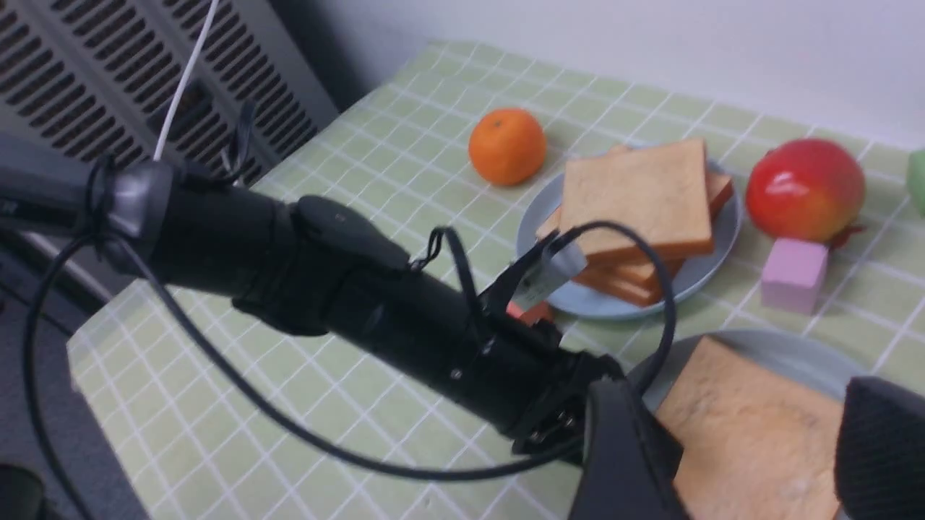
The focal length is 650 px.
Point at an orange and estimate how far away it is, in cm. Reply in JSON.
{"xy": [506, 139], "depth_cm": 62.5}
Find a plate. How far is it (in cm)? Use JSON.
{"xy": [579, 300], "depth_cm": 53.7}
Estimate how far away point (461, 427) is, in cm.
50.7
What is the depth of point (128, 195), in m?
0.309
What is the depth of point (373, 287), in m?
0.360
